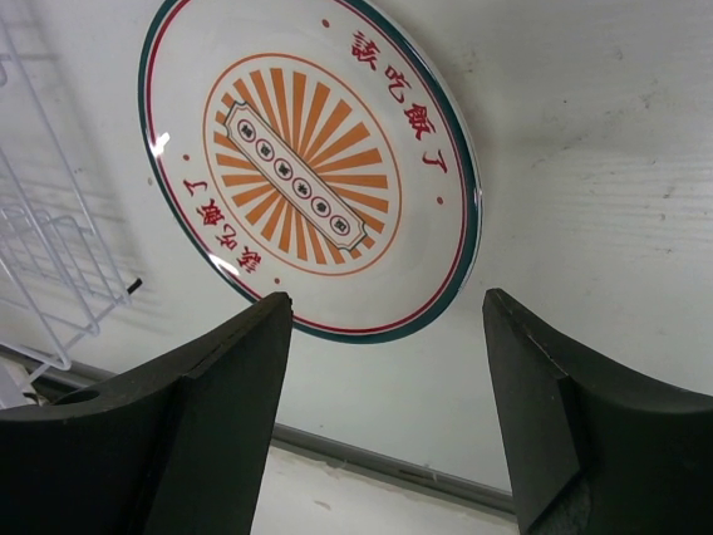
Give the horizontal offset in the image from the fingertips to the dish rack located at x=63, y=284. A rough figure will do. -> left: 12 inches
